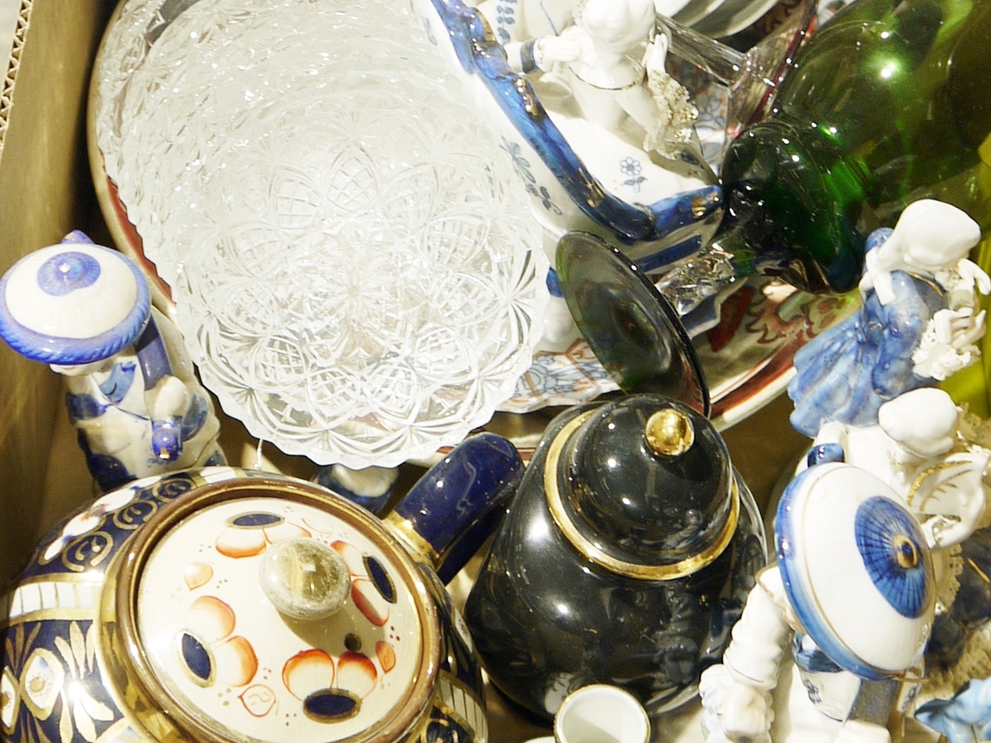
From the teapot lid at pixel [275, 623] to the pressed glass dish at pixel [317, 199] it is 8.0in.
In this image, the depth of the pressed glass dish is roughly 32.5in.
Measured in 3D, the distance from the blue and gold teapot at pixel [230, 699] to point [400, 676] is 2.2in.
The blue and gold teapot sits 26.5in from the camera.
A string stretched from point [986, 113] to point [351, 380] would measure 10.4in.
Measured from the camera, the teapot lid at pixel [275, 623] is 26.9in away.
